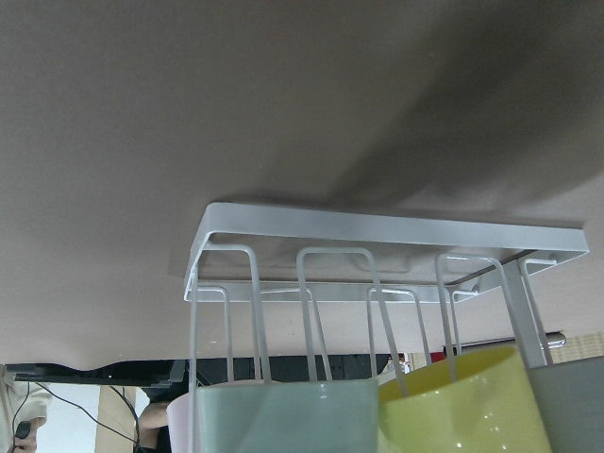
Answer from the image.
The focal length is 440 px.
(1) What's the as-the-crow-flies distance from the green cup at pixel (293, 419) to point (352, 148)? In cm, please.
Solution: 9.9 centimeters
(2) does the camera sit more than 8.6 centimeters from point (270, 84)
Solution: yes
(3) Estimate the distance between the camera and the green cup at pixel (293, 419). In cm, please.
Solution: 15.0 centimeters
(4) Range to point (117, 98)? In cm, please.
Solution: 13.0 centimeters
